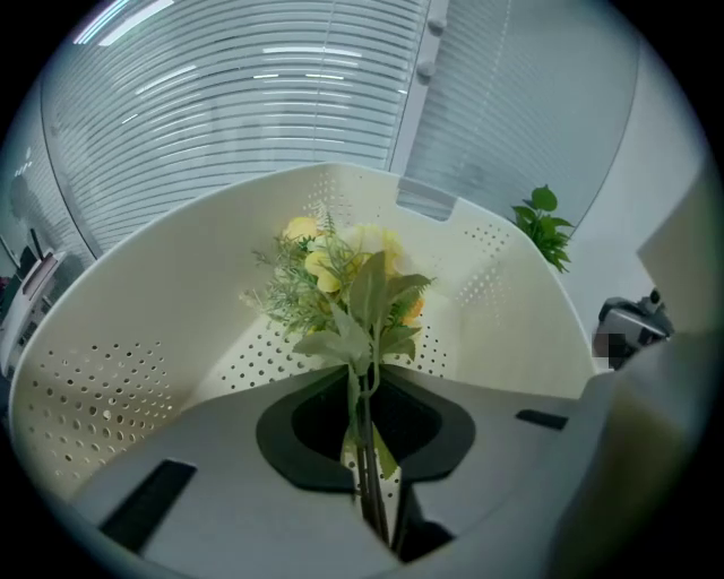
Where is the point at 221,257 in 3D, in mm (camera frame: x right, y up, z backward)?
(-107, 22, -107)

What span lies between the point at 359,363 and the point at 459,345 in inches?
6.00

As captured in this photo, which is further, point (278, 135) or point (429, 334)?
point (278, 135)

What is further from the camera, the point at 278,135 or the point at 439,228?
the point at 278,135

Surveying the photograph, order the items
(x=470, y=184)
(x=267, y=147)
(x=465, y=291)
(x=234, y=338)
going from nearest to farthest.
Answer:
1. (x=234, y=338)
2. (x=465, y=291)
3. (x=267, y=147)
4. (x=470, y=184)

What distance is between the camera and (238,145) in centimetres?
21.5

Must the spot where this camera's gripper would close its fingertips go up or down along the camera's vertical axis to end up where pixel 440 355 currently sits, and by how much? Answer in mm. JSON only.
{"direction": "down", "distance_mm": 27}

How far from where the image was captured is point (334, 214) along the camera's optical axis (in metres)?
0.217

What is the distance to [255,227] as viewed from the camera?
0.418ft

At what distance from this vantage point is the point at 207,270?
0.328 feet

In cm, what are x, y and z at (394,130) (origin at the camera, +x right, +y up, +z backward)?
(5.9, 28.3, -24.4)

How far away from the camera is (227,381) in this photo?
124 mm

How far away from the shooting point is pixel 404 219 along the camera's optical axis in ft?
0.653

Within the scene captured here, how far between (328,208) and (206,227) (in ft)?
0.492

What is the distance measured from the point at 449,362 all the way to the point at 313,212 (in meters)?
0.238

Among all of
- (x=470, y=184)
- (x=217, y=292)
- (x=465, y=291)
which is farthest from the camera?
(x=470, y=184)

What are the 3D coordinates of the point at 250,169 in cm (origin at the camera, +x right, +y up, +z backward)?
(-21.1, 22.2, -25.3)

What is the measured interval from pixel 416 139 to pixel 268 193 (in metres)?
0.311

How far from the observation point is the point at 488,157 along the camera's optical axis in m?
0.293

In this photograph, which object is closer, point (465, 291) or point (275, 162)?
point (465, 291)

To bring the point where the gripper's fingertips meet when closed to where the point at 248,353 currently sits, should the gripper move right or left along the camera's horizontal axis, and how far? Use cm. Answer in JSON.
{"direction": "left", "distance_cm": 12.1}

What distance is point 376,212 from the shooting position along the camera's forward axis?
0.204m

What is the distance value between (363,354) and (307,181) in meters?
0.175

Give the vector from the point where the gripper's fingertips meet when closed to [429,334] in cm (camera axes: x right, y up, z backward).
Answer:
(7.3, -0.5, -8.2)

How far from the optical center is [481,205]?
1.286 ft

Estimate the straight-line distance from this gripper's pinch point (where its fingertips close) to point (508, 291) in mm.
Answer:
147

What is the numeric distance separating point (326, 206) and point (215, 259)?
0.481 ft
